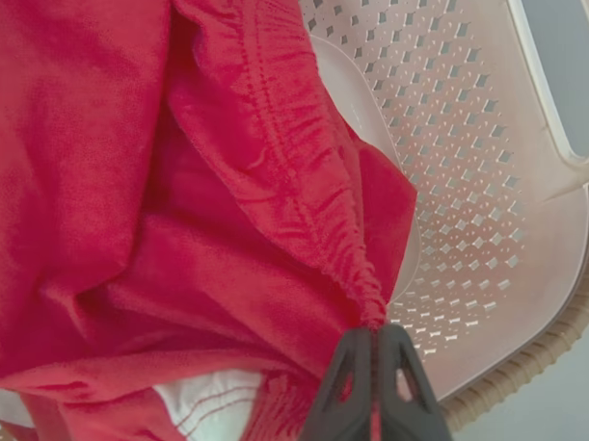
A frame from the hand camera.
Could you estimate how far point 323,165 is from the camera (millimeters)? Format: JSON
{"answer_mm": 132}

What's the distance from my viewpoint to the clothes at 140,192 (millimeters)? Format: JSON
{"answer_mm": 150}

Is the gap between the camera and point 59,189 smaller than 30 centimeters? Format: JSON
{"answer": true}

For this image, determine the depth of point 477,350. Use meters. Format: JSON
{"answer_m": 0.161}

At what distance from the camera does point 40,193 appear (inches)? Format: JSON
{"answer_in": 5.6}

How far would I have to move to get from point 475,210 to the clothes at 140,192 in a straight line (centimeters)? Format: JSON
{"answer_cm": 14.1}

